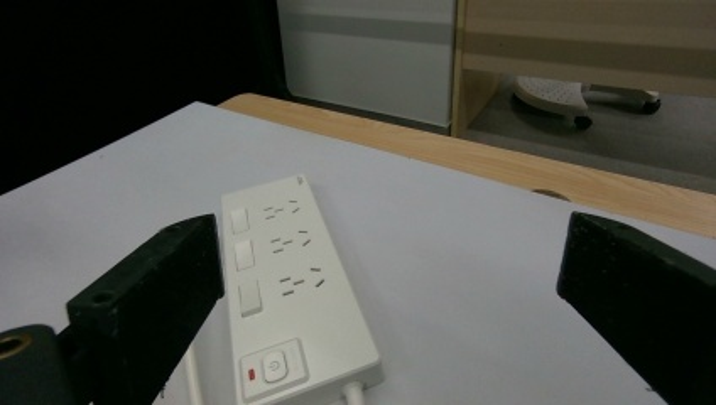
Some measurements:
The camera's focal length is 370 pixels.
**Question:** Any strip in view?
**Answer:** Yes

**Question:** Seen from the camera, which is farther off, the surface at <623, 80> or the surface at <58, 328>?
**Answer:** The surface at <623, 80>

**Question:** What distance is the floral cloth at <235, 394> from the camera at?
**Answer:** No floral cloth in this image

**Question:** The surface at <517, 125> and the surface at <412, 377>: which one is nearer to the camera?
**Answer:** The surface at <412, 377>

